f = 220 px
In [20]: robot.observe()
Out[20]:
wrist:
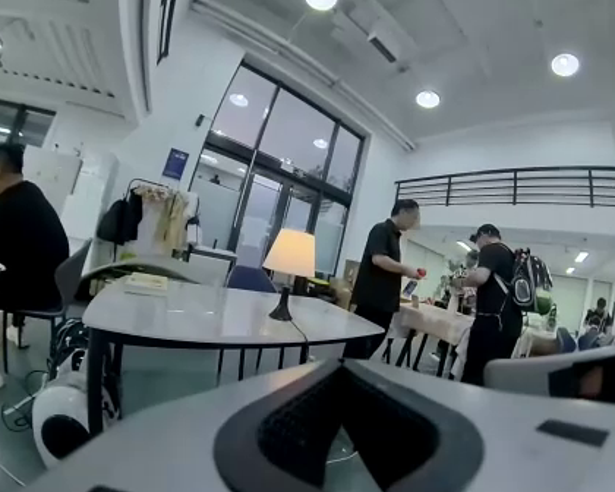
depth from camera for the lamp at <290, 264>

0.84 metres.

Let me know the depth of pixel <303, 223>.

4.84 metres.

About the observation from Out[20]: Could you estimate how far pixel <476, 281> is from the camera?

1.25 metres.

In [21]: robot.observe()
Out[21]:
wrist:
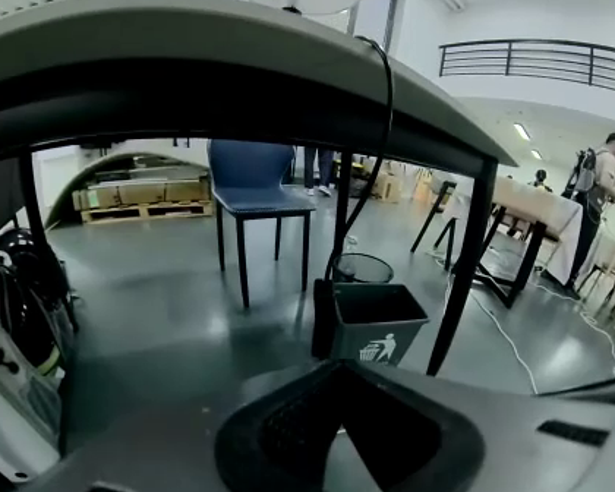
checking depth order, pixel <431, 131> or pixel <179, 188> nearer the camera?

Pixel <431, 131>.

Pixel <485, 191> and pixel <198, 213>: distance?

2.19 metres.

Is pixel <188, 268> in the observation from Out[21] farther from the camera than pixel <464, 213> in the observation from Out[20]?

No.

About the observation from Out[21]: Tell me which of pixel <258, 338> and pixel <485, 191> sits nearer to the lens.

Pixel <485, 191>.

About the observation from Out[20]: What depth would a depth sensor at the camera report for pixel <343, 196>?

5.27 metres.

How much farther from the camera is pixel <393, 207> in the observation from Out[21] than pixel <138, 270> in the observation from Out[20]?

1.19 metres.

